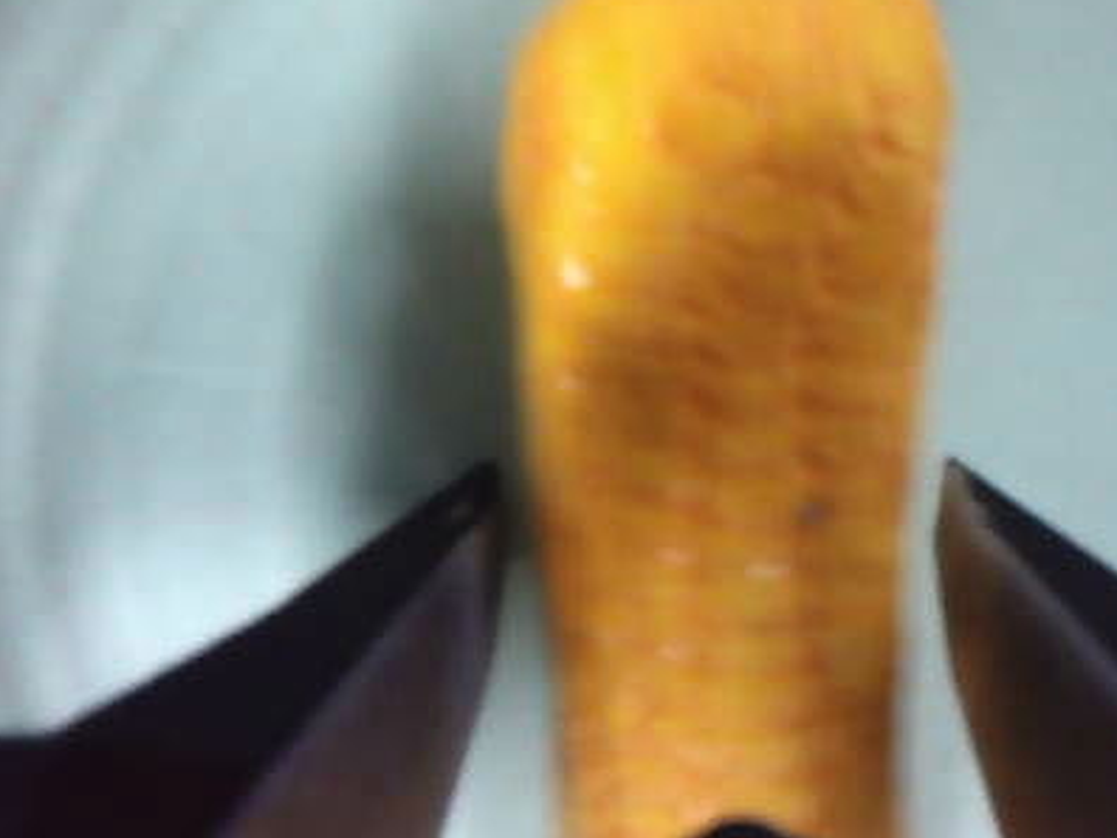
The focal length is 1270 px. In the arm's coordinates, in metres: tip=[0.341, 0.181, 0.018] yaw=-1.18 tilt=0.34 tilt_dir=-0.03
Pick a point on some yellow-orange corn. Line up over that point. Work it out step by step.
Yellow-orange corn: at (731, 424)
Spot straight below the gripper: (721, 495)
Error right in the image ≈ -0.003 m
Error up in the image ≈ 0.013 m
Image right, in the arm's axes = (cos(yaw), sin(yaw)) = (cos(-1.18), sin(-1.18)) = (0.381, -0.925)
Image up, in the arm's axes = (-sin(yaw), cos(yaw)) = (0.925, 0.381)
Move = error right × image right + error up × image up = -0.003 × (0.381, -0.925) + 0.013 × (0.925, 0.381) = (0.011, 0.008) m
New position = tip + move = (0.341, 0.181) + (0.011, 0.008) = (0.352, 0.189) m
Distance to move = √(0.011² + 0.008²) = 0.014 m
Lined up before moving (within 0.02 m)? 0.014 < 0.02, so yes
